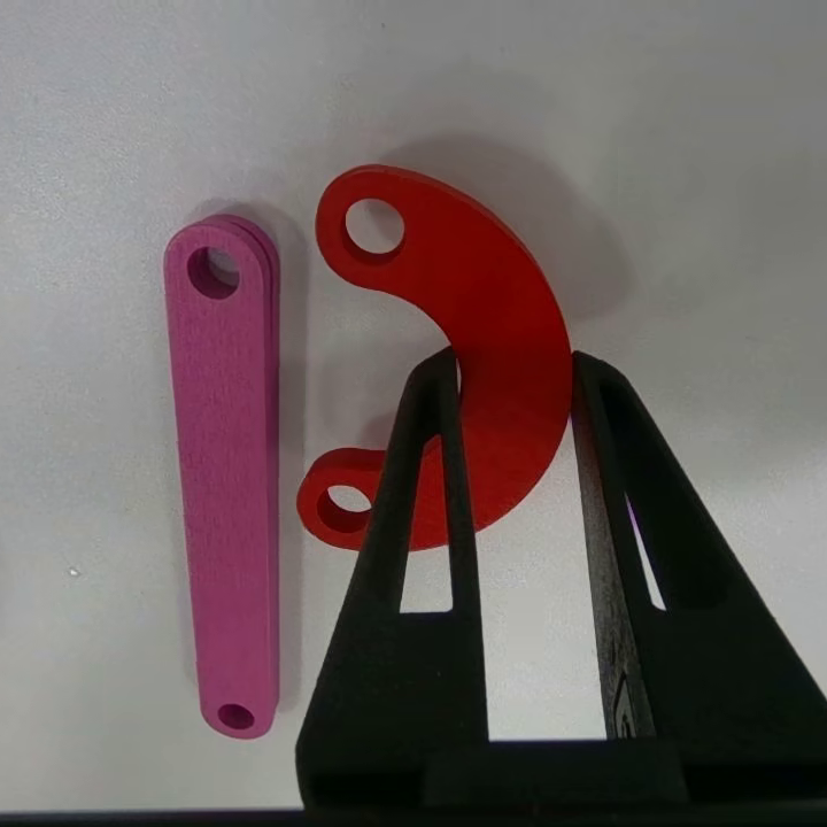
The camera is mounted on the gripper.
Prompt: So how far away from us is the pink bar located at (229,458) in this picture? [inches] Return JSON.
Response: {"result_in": 5.7}

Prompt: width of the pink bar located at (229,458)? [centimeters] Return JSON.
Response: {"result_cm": 1.9}

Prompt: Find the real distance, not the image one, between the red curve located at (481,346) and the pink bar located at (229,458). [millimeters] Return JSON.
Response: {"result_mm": 57}

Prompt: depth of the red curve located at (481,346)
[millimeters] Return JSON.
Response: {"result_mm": 121}

